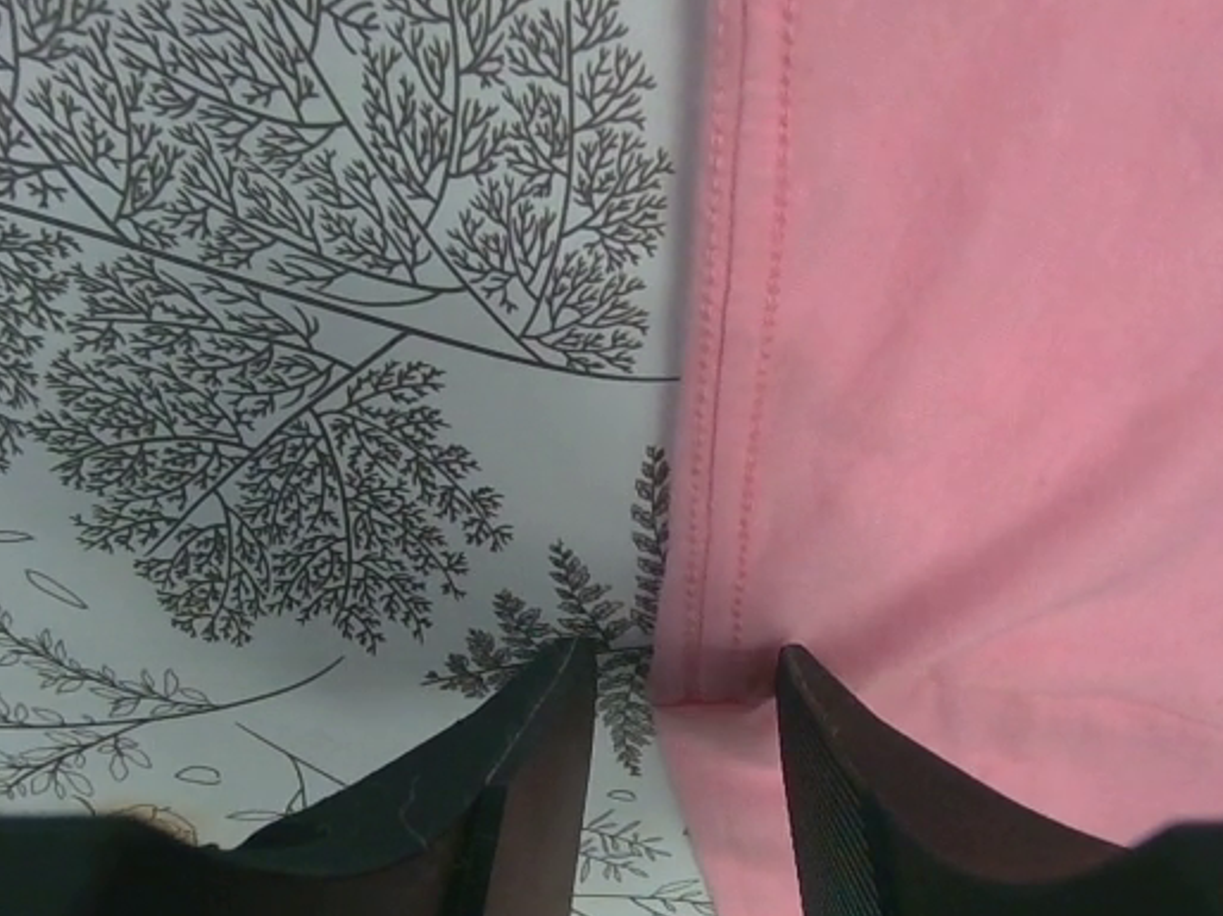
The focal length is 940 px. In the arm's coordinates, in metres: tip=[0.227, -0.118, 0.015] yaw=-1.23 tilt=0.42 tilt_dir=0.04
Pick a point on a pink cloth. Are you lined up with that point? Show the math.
Pink cloth: at (1071, 434)
Going straight down, the gripper lands at: (675, 653)
Error right in the picture ≈ 0.058 m
Error up in the picture ≈ 0.038 m
Picture right, in the arm's axes = (cos(yaw), sin(yaw)) = (cos(-1.23), sin(-1.23)) = (0.334, -0.942)
Picture up, in the arm's axes = (-sin(yaw), cos(yaw)) = (0.942, 0.334)
Move = error right × picture right + error up × picture up = 0.058 × (0.334, -0.942) + 0.038 × (0.942, 0.334) = (0.055, -0.042) m
New position = tip + move = (0.227, -0.118) + (0.055, -0.042) = (0.282, -0.160) m
Distance to move = √(0.055² + (-0.042)²) = 0.069 m
Lined up (within 0.02 m)? 0.069 ≥ 0.02, so no
